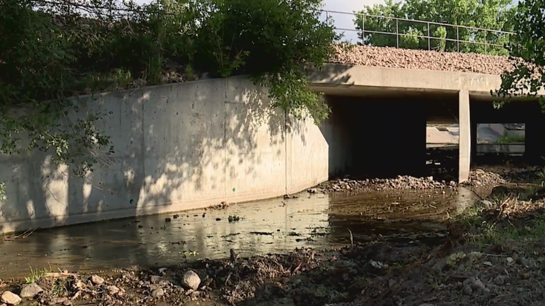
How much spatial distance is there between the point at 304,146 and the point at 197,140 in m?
3.85

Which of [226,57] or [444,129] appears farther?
[444,129]

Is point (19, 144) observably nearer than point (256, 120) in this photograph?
Yes

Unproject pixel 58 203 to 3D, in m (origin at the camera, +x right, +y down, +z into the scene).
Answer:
(-3.70, 0.87, 8.92)

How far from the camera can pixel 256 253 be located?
23.1ft

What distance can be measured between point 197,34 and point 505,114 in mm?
17386

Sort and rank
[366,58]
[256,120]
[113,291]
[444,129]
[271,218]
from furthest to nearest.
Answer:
[444,129]
[366,58]
[256,120]
[271,218]
[113,291]

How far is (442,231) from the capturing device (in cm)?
856

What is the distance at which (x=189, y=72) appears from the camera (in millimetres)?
10888

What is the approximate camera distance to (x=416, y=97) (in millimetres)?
17992

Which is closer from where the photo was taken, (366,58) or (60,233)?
(60,233)

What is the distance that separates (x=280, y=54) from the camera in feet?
38.8

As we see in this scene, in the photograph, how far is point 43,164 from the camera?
8686 mm

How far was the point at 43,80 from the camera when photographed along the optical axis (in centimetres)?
781

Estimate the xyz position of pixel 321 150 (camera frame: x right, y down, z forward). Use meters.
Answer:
(1.45, -0.08, 15.24)

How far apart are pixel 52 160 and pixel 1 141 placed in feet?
2.74

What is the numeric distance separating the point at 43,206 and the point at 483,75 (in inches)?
498

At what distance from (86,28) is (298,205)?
5.75m

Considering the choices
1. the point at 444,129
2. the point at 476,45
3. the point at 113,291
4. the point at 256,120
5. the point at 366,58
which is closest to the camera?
the point at 113,291

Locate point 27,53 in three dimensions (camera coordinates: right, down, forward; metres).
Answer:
(-3.51, -1.43, 7.39)

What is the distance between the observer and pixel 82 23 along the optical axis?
30.4 feet

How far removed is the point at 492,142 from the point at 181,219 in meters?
36.8

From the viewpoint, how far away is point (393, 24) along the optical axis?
40099mm
